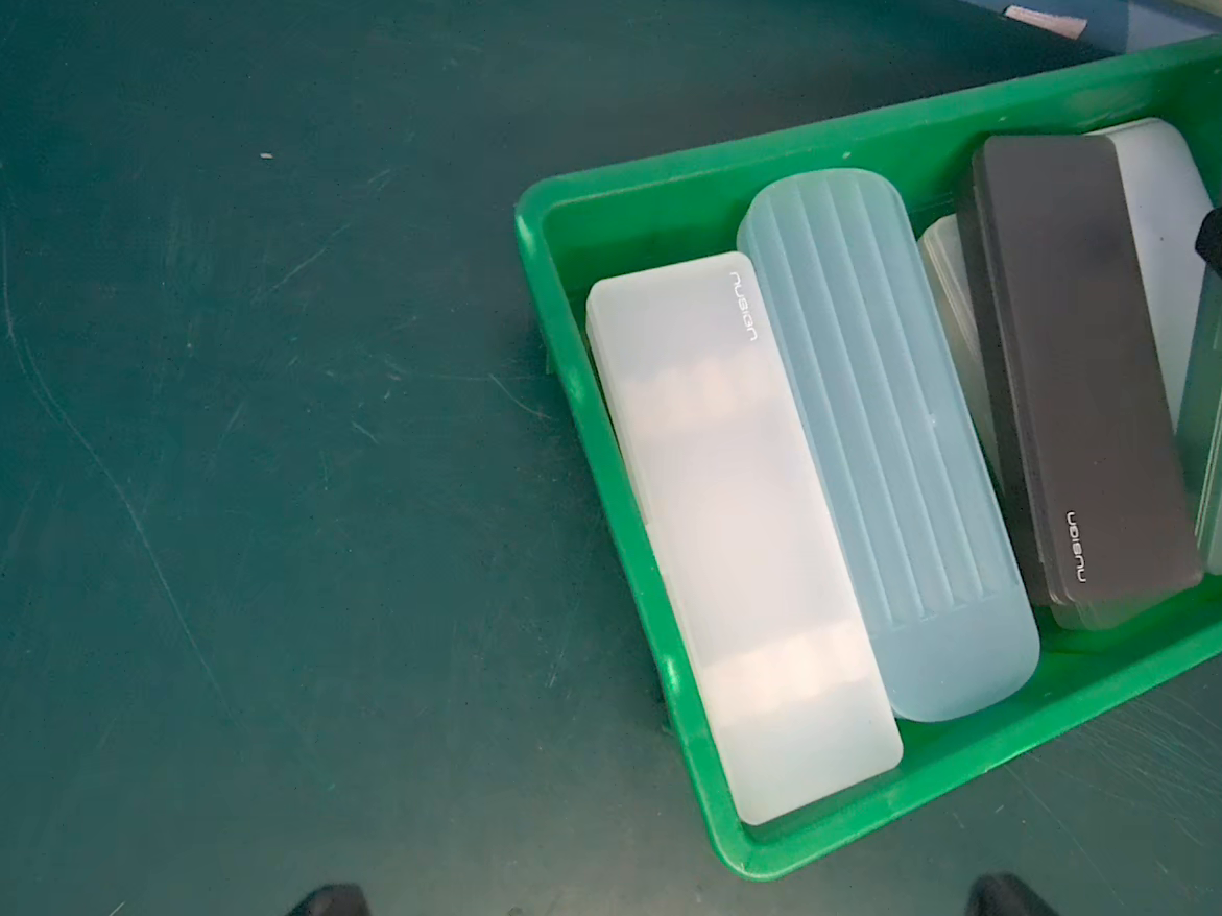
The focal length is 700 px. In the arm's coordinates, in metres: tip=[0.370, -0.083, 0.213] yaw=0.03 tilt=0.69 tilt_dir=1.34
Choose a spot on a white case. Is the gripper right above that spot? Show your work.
White case: pixel (723, 519)
Going straight down, the gripper lands at: (573, 692)
Error right in the image ≈ 0.050 m
Error up in the image ≈ 0.062 m
Image right, in the arm's axes = (cos(yaw), sin(yaw)) = (cos(0.03), sin(0.03)) = (1.000, 0.030)
Image up, in the arm's axes = (-sin(yaw), cos(yaw)) = (-0.030, 1.000)
Move = error right × image right + error up × image up = 0.050 × (1.000, 0.030) + 0.062 × (-0.030, 1.000) = (0.048, 0.064) m
New position = tip + move = (0.370, -0.083) + (0.048, 0.064) = (0.418, -0.019) m
Distance to move = √(0.048² + 0.064²) = 0.080 m
Lined up (within 0.02 m)? 0.080 ≥ 0.02, so no
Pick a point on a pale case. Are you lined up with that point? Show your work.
Pale case: pixel (1167, 238)
Going straight down, the gripper lands at: (573, 692)
Error right in the image ≈ 0.275 m
Error up in the image ≈ 0.194 m
Image right, in the arm's axes = (cos(yaw), sin(yaw)) = (cos(0.03), sin(0.03)) = (1.000, 0.030)
Image up, in the arm's axes = (-sin(yaw), cos(yaw)) = (-0.030, 1.000)
Move = error right × image right + error up × image up = 0.275 × (1.000, 0.030) + 0.194 × (-0.030, 1.000) = (0.269, 0.202) m
New position = tip + move = (0.370, -0.083) + (0.269, 0.202) = (0.639, 0.119) m
Distance to move = √(0.269² + 0.202²) = 0.336 m
Lined up (within 0.02 m)? 0.336 ≥ 0.02, so no
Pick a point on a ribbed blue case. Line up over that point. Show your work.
Ribbed blue case: pixel (876, 463)
Going straight down, the gripper lands at: (573, 692)
Error right in the image ≈ 0.115 m
Error up in the image ≈ 0.084 m
Image right, in the arm's axes = (cos(yaw), sin(yaw)) = (cos(0.03), sin(0.03)) = (1.000, 0.030)
Image up, in the arm's axes = (-sin(yaw), cos(yaw)) = (-0.030, 1.000)
Move = error right × image right + error up × image up = 0.115 × (1.000, 0.030) + 0.084 × (-0.030, 1.000) = (0.112, 0.087) m
New position = tip + move = (0.370, -0.083) + (0.112, 0.087) = (0.482, 0.004) m
Distance to move = √(0.112² + 0.087²) = 0.142 m
Lined up already (within 0.02 m)? 0.142 ≥ 0.02, so no
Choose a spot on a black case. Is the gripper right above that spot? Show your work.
Black case: pixel (1083, 376)
Going straight down, the gripper lands at: (573, 692)
Error right in the image ≈ 0.214 m
Error up in the image ≈ 0.124 m
Image right, in the arm's axes = (cos(yaw), sin(yaw)) = (cos(0.03), sin(0.03)) = (1.000, 0.030)
Image up, in the arm's axes = (-sin(yaw), cos(yaw)) = (-0.030, 1.000)
Move = error right × image right + error up × image up = 0.214 × (1.000, 0.030) + 0.124 × (-0.030, 1.000) = (0.210, 0.130) m
New position = tip + move = (0.370, -0.083) + (0.210, 0.130) = (0.580, 0.047) m
Distance to move = √(0.210² + 0.130²) = 0.247 m
Lined up (within 0.02 m)? 0.247 ≥ 0.02, so no
